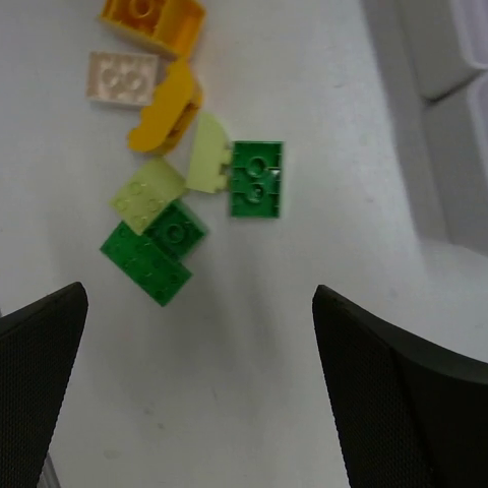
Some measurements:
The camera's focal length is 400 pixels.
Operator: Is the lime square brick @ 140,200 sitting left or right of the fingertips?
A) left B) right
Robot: A) left
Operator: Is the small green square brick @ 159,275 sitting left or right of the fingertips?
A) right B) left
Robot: B) left
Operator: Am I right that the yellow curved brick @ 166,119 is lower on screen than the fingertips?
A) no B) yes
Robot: A) no
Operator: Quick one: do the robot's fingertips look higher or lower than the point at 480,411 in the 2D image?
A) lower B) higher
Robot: B) higher
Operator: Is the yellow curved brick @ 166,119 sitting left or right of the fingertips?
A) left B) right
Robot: A) left
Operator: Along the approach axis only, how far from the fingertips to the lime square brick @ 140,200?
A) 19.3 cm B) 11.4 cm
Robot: B) 11.4 cm
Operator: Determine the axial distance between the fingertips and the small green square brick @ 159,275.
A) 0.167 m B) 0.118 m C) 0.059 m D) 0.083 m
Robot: D) 0.083 m
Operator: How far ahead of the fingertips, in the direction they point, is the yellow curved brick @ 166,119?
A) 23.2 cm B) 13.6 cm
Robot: B) 13.6 cm
